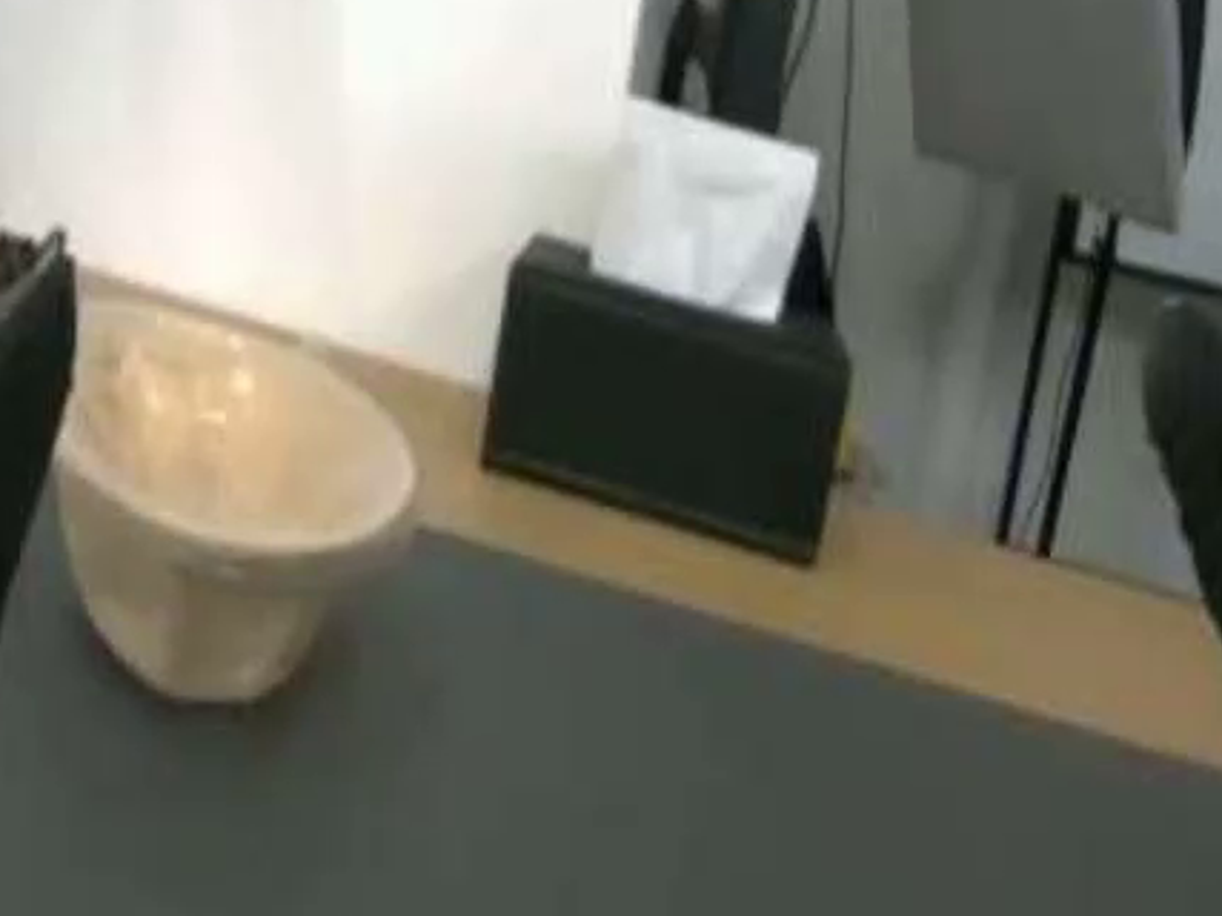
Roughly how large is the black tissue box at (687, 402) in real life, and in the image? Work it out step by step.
Real size ≈ 19.0 cm
Opposite edges: (500, 346), (837, 448)
Apparent size = √((837 − 500)² + (448 − 346)²) = 352 px
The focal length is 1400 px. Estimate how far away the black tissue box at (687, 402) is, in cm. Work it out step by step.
Depth = focal length × real size ÷ apparent size = 1400 × 19.0 ÷ 352 = 75.6 cm
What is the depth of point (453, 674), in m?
0.56
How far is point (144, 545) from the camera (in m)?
0.44
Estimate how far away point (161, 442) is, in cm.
58.9
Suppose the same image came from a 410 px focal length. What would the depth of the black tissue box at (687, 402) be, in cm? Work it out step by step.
Depth = focal length × real size ÷ apparent size = 410 × 19.0 ÷ 352 = 22.1 cm
